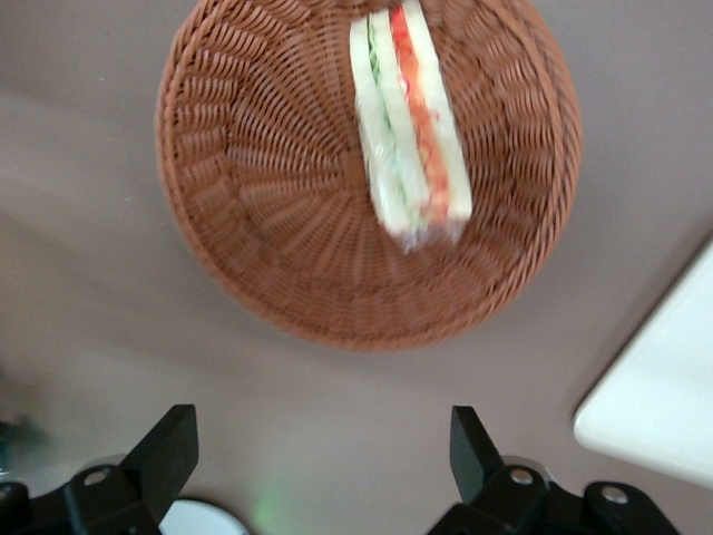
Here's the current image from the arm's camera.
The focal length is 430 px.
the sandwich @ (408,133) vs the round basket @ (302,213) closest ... the sandwich
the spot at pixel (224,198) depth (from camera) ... 354 mm
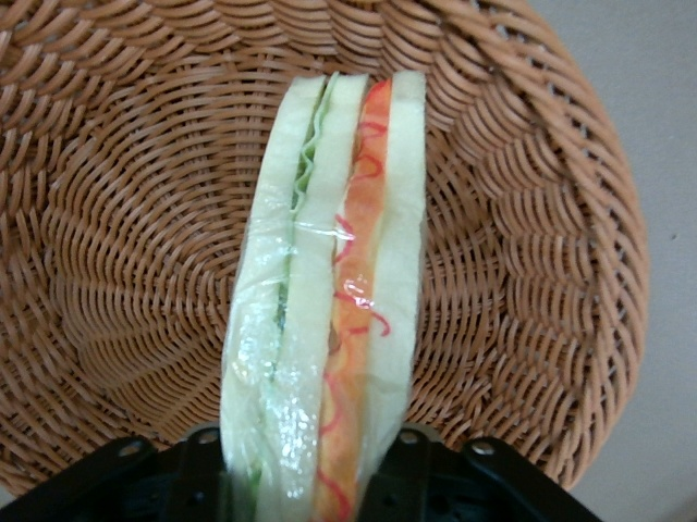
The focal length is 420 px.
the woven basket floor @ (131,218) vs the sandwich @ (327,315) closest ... the sandwich
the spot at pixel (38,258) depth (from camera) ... 197 mm
